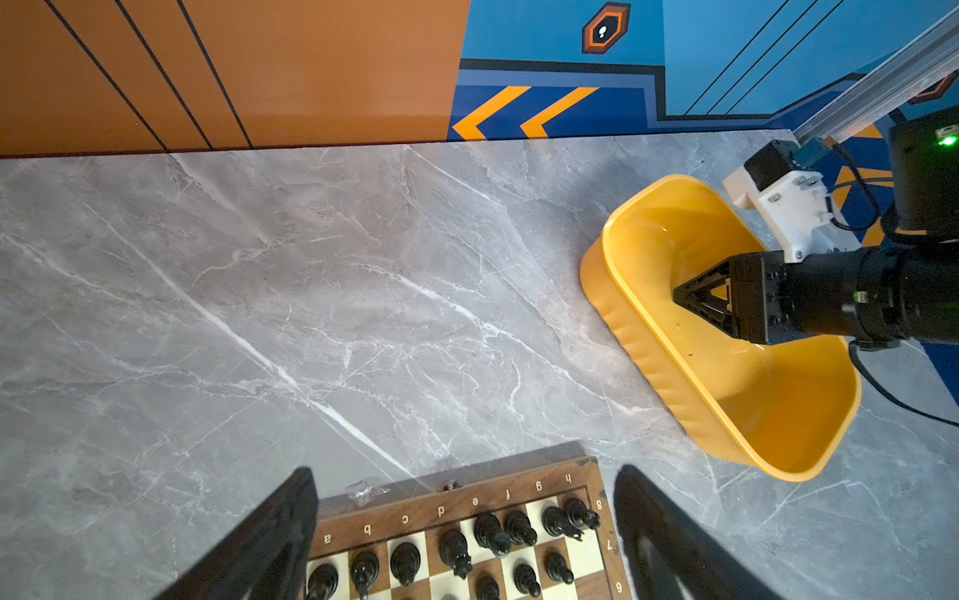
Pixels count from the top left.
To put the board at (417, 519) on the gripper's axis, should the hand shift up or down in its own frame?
down
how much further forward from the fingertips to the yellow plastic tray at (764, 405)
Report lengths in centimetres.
19.0 cm
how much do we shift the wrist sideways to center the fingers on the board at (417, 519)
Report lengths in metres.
left by 0.033 m
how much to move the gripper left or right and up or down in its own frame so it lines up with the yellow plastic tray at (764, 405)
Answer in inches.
right by 11.9 in, down by 6.2 in
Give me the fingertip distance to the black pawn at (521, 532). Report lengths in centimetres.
17.2 cm
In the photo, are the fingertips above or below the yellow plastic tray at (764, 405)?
below
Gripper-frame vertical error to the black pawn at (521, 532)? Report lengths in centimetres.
down by 15.0 cm
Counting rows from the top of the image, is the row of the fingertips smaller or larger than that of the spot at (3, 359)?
larger
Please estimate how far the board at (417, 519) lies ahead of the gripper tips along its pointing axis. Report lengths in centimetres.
8.4 cm
